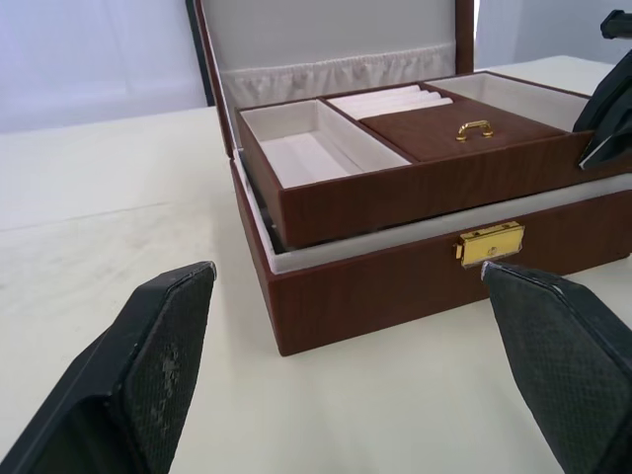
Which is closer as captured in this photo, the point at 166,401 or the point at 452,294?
the point at 166,401

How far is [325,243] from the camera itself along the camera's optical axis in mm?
179

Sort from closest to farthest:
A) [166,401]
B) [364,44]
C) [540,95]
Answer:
[166,401] < [540,95] < [364,44]

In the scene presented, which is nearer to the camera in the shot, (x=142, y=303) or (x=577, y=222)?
(x=142, y=303)

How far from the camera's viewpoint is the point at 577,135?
0.186m

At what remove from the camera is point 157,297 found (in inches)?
2.87

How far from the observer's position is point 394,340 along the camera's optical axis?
19.9 centimetres

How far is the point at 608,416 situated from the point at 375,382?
0.410 feet

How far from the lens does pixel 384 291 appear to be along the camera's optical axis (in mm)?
196

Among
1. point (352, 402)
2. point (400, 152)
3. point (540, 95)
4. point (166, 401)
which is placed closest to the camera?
point (166, 401)

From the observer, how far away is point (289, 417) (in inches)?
6.58

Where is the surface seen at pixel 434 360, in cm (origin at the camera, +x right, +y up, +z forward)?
(5.5, -5.9, 18.5)

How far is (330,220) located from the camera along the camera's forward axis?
0.171 meters

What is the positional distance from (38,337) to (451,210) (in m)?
0.240

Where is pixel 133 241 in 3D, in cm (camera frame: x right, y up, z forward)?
(-14.8, -0.4, 31.3)

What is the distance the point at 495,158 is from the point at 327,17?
8.62 inches

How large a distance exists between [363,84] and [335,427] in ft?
0.934

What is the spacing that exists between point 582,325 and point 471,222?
134mm

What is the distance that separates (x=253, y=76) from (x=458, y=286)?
0.232 meters

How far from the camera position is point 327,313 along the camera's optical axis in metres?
0.193

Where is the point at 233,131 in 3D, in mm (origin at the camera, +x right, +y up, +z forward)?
(-69, 86, 321)

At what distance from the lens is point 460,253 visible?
19.4 cm

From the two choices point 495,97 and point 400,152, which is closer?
point 400,152
